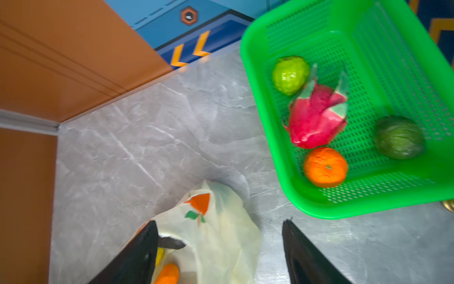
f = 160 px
The gap from the gripper tips to the orange seen at <325, 164> is around 26.7 cm.
Aligning the TCP with the dragon fruit seen at <317, 108> requires a shift to the right.
For alignment with the dark green fruit seen at <399, 137>, the direction of travel is right.
On the wrist cam picture, the dragon fruit seen at <317, 108> is away from where the fingers aim, vertically, by 0.9 cm up.
